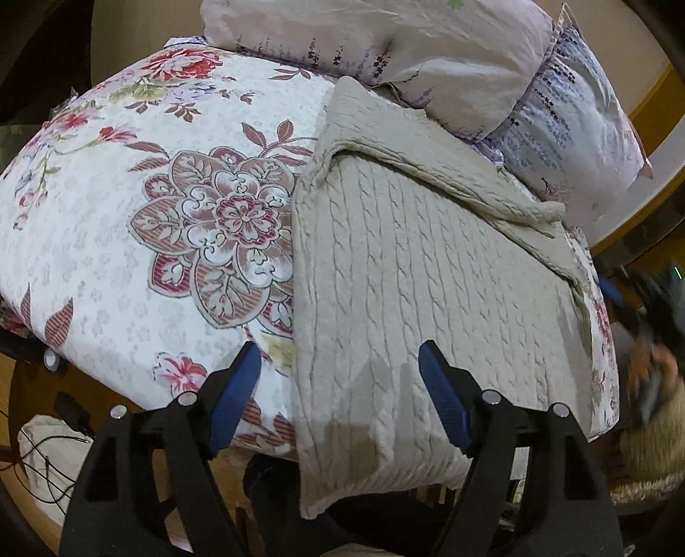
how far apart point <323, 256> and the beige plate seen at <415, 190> can't see any beige plate
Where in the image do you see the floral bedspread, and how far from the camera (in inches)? <129, 223>, 4.3 inches
